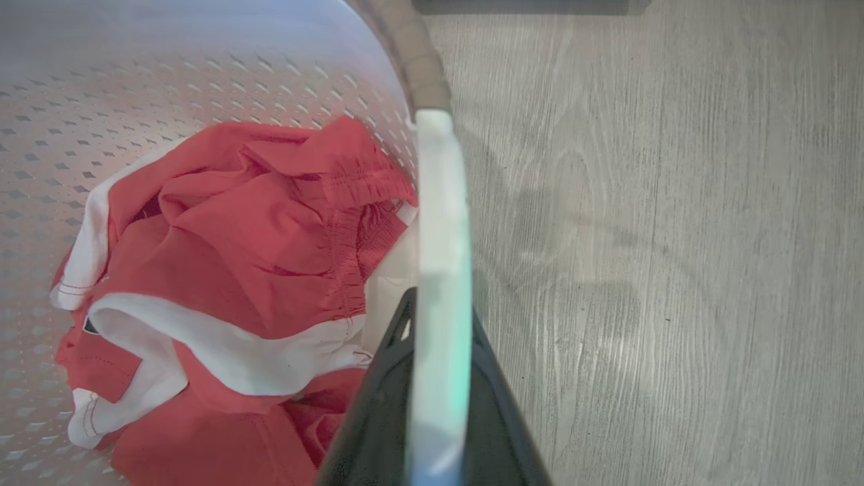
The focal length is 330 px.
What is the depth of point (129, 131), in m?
0.183
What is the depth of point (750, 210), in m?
0.258
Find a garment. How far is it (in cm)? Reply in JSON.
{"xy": [244, 227], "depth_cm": 17.1}
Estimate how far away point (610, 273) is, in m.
0.272
